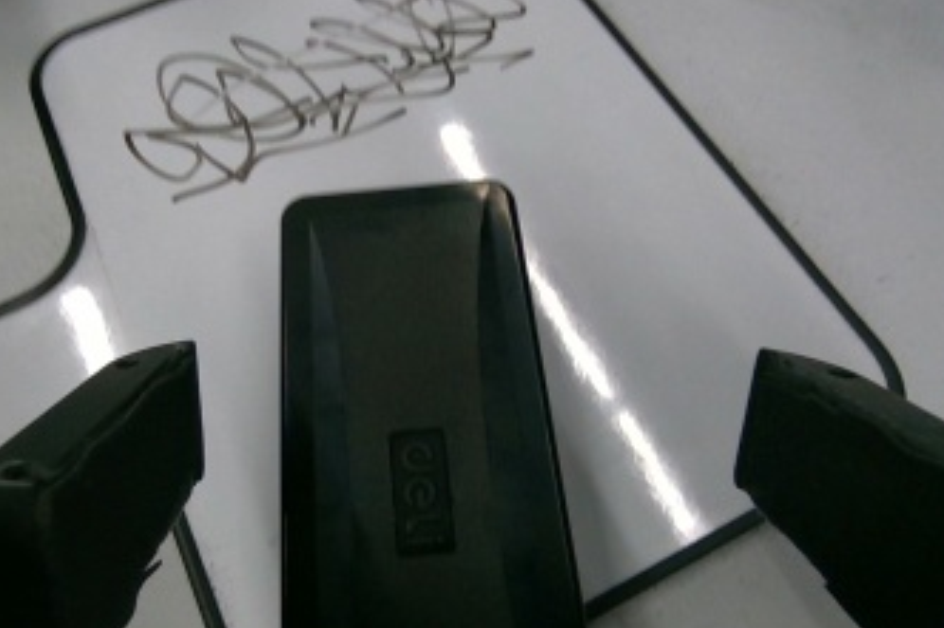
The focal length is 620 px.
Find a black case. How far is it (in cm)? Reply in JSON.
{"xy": [430, 578], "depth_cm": 10.0}
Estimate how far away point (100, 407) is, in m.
0.07
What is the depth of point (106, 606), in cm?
6.9
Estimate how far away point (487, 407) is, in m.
0.11
